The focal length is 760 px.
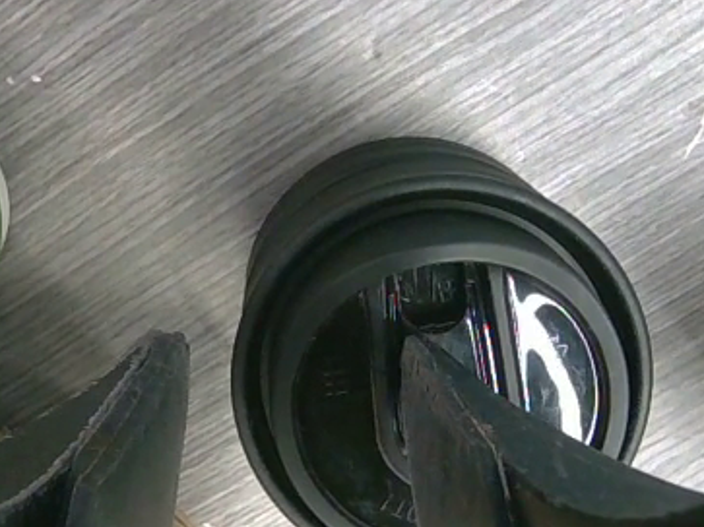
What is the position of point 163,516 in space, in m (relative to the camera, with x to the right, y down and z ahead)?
(-0.030, 0.040, 0.119)

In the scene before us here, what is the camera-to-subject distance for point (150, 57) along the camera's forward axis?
18.9 cm

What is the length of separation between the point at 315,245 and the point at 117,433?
63mm

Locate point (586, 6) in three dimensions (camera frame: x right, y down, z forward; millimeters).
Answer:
(59, -65, 195)

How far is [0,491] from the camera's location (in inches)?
2.86

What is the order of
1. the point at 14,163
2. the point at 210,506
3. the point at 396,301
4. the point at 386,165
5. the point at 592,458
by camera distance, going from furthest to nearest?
the point at 210,506
the point at 14,163
the point at 386,165
the point at 396,301
the point at 592,458

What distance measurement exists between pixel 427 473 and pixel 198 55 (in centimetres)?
12.3

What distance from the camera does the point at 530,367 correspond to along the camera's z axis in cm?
14.7

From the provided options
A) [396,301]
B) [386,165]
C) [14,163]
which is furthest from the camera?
[14,163]

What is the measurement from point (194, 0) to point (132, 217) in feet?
0.19

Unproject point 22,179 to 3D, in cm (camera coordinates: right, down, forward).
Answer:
(-8.7, -2.2, 19.6)

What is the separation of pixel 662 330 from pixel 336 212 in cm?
12.6

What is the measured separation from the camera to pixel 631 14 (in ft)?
0.65

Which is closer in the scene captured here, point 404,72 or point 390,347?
point 390,347

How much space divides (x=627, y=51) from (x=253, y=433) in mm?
135

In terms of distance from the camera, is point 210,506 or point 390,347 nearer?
point 390,347

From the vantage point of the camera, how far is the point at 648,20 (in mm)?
198

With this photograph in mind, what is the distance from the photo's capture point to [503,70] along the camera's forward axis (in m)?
0.20

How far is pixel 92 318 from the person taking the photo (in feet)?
0.69

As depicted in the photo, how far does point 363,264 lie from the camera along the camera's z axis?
13.7 centimetres

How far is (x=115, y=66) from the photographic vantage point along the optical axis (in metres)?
0.19

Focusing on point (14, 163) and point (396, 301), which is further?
point (14, 163)
